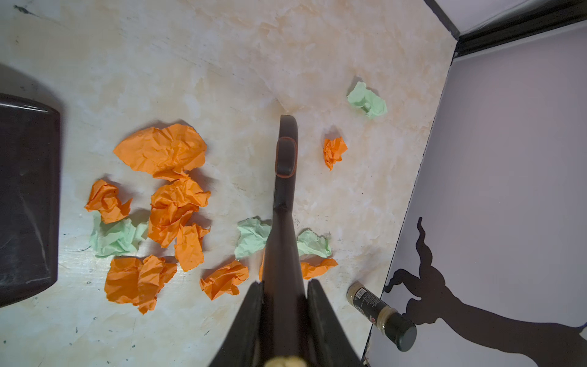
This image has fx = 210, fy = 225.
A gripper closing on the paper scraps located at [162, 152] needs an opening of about 5.0 centimetres.
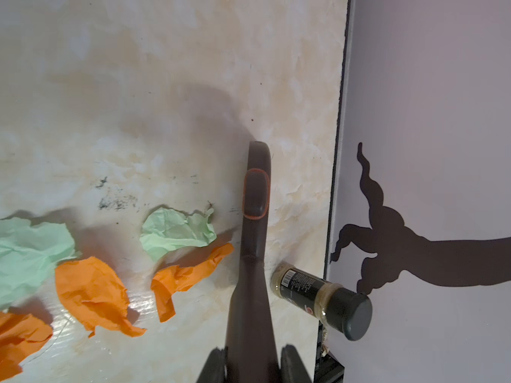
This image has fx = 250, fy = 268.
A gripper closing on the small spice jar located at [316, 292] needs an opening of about 3.6 centimetres.
